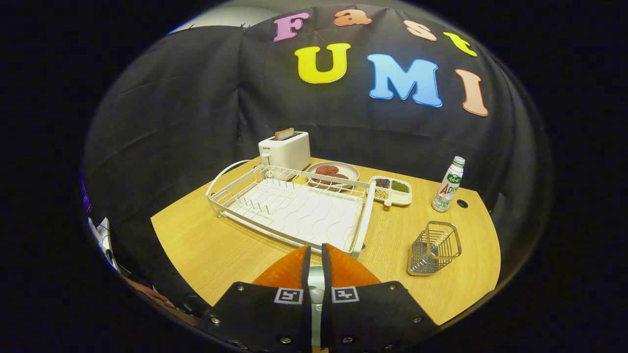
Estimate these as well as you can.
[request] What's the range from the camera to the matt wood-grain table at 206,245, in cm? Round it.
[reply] Around 30 centimetres.
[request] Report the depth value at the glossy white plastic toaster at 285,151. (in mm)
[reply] I'd estimate 525 millimetres.
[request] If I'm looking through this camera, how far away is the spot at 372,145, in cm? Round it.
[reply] Estimated at 74 centimetres.
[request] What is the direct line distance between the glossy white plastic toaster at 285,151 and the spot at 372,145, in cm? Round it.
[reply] Roughly 44 centimetres.
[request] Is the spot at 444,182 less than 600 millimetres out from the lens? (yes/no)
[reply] Yes
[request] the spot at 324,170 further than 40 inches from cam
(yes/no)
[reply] No
